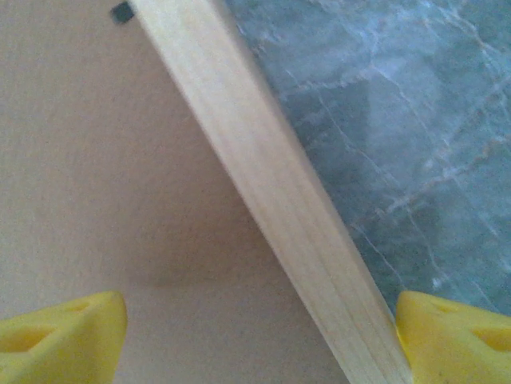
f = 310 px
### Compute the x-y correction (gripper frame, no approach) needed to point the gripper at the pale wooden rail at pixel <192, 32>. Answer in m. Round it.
Left 0.02 meters, up 0.07 meters.

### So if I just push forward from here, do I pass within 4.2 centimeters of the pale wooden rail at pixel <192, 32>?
No.

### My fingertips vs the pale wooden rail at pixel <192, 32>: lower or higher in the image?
Lower.

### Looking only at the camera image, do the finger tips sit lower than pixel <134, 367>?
No.

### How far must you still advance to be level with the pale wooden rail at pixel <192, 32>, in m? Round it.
~0.02 meters.

